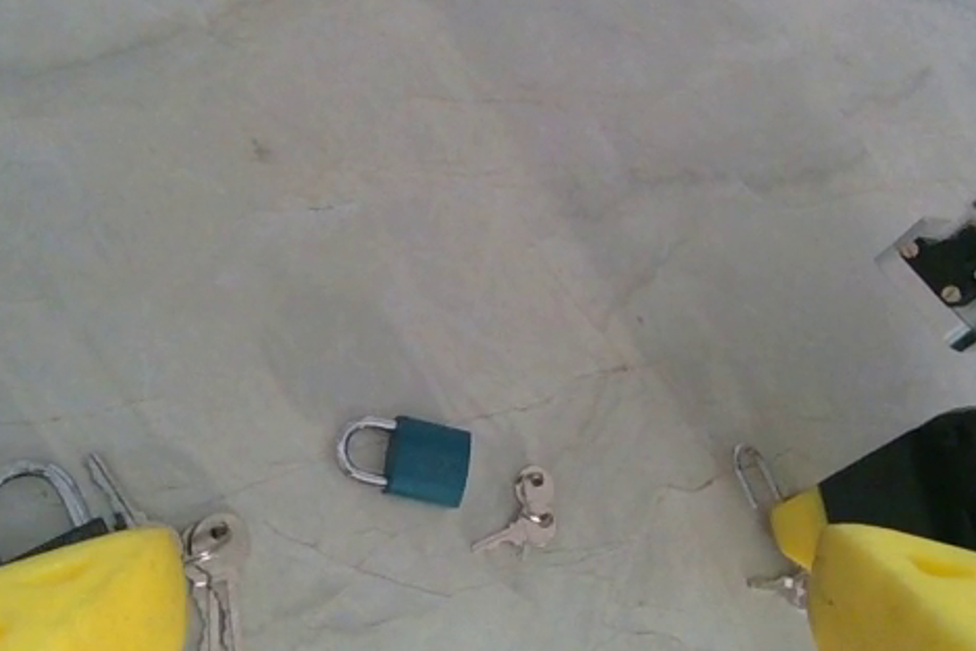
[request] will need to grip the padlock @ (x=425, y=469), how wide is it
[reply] About 23 mm
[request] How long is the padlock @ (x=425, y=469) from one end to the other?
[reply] About 41 mm
